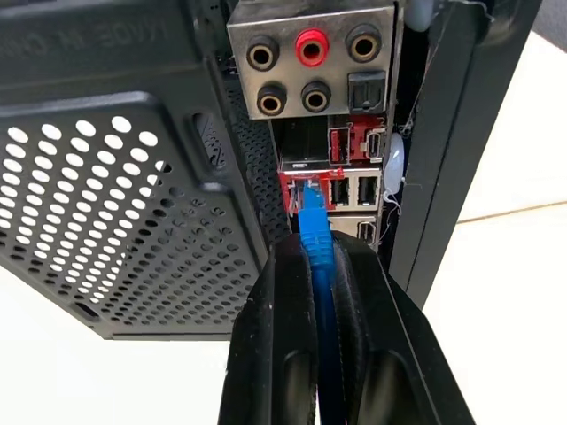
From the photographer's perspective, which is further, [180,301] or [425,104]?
[180,301]

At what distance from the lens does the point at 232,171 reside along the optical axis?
0.108 metres

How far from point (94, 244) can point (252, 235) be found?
65 mm

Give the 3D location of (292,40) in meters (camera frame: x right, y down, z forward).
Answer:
(0.003, -0.040, 0.082)

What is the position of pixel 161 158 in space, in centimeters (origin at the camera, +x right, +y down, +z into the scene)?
(-3.5, -1.6, 10.3)

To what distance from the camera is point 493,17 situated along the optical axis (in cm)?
7.1

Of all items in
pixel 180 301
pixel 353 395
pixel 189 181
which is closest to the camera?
pixel 353 395

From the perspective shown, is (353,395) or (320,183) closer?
(353,395)

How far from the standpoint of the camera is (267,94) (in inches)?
3.48

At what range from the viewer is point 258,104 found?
0.091m

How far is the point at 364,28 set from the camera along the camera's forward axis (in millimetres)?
77

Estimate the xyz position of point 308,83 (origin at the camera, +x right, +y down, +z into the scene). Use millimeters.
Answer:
(7, -33, 89)

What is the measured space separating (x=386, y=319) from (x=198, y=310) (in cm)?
13.5

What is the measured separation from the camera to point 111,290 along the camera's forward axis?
0.170 metres

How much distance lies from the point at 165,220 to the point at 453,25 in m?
0.103

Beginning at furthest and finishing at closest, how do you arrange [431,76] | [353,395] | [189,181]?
[189,181] > [431,76] > [353,395]

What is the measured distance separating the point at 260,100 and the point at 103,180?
58 millimetres

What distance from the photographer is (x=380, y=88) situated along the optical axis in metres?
0.085

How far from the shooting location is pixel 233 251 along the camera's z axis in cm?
13.8

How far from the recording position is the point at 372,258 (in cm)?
7.6

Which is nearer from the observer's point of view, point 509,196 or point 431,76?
point 431,76

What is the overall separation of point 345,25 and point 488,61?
3.3cm

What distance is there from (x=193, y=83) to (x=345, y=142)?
45 mm
